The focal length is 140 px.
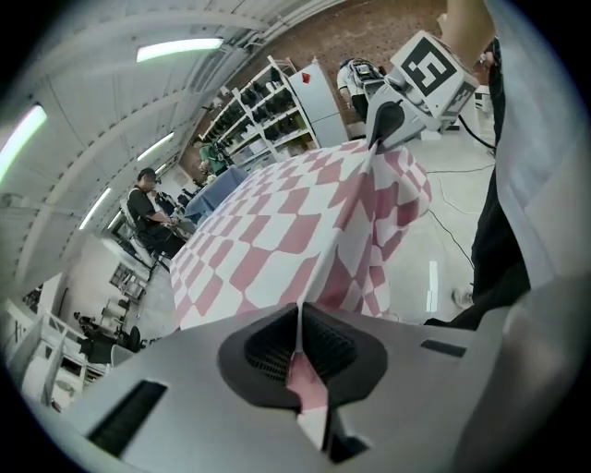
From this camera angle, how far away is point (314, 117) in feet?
6.205

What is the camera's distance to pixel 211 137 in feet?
9.586

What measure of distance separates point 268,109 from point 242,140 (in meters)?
1.121

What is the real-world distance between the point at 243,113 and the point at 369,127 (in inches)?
133.64

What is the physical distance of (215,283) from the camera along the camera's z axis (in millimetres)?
271

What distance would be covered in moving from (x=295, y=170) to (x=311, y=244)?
351 mm

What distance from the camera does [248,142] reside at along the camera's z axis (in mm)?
2866

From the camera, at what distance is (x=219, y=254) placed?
1.107 ft

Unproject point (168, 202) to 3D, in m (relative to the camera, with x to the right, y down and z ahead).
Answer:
(-3.347, -0.835, 2.882)

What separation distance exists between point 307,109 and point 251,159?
1879 millimetres

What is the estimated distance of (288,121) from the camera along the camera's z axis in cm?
209.9

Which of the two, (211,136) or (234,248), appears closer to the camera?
(234,248)

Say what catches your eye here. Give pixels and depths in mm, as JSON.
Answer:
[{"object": "tablecloth", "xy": [278, 250], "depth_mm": 192}, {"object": "table", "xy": [214, 193], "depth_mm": 1485}]

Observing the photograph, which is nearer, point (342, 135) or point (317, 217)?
point (317, 217)

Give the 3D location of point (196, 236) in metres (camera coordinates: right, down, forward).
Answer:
(-0.445, 0.012, 0.549)

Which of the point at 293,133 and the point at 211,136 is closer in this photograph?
the point at 293,133

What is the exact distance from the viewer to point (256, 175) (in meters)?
0.690

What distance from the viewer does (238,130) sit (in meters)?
2.624
